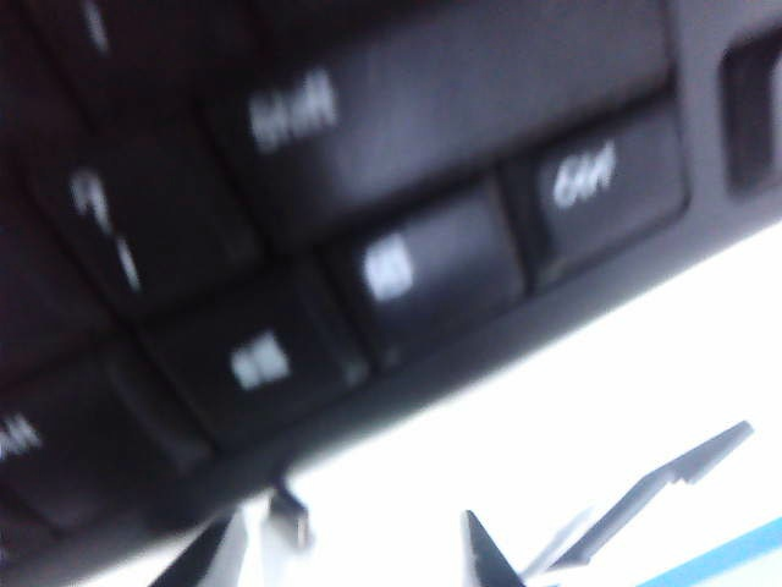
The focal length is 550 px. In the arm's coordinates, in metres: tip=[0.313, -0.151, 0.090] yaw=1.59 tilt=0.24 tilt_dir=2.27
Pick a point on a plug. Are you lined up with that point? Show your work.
Plug: at (287, 515)
Going straight down, the gripper lands at: (344, 491)
Gap right in the image ≈ -0.010 m
Gap up in the image ≈ 0.000 m
Image right, in the arm's axes = (cos(yaw), sin(yaw)) = (cos(1.59), sin(1.59)) = (-0.019, 1.000)
Image up, in the arm's axes = (-sin(yaw), cos(yaw)) = (-1.000, -0.019)
Move = gap right × image right + gap up × image up = -0.010 × (-0.019, 1.000) + 0.000 × (-1.000, -0.019) = (0.000, -0.010) m
Goal = tip + move = (0.313, -0.151) + (0.000, -0.010) = (0.313, -0.161) m
Distance to move = √(0.000² + (-0.010)²) = 0.010 m
Lined up (within 0.02 m)? 0.010 < 0.02, so yes
